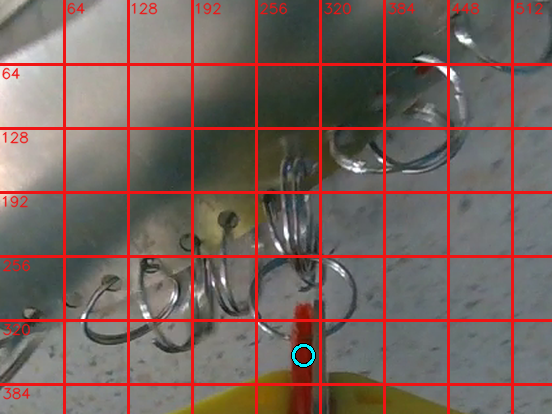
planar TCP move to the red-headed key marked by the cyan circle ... 0.002 m to the left, 0.019 m up
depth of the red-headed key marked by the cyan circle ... 0.076 m
